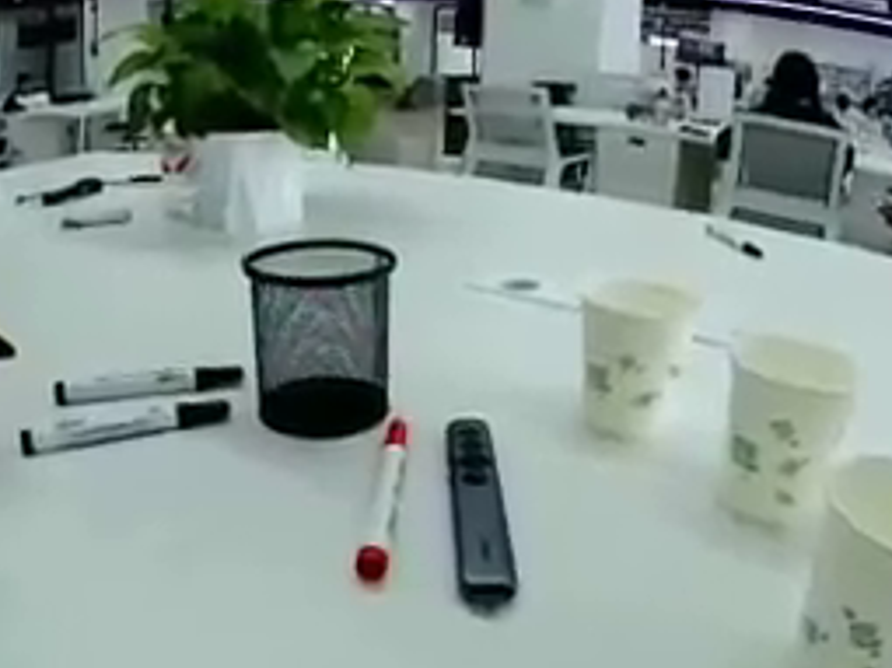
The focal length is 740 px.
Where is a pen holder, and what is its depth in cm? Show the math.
Position in the image: (313, 288)
Edges: (257, 339), (386, 339)
Apparent span = 386 - 257 = 129 px
True span ≈ 7.4 cm
Distance = focal length · true span / apparent span = 740 · 7.4 / 129 = 42.4 cm
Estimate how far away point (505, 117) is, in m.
3.353
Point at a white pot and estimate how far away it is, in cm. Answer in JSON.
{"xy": [243, 173], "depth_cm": 87.2}
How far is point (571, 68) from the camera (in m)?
4.729
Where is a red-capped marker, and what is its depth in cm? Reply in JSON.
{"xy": [376, 547], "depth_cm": 31.4}
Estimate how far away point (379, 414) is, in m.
0.445
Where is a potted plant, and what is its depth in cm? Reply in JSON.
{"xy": [243, 75], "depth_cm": 78.5}
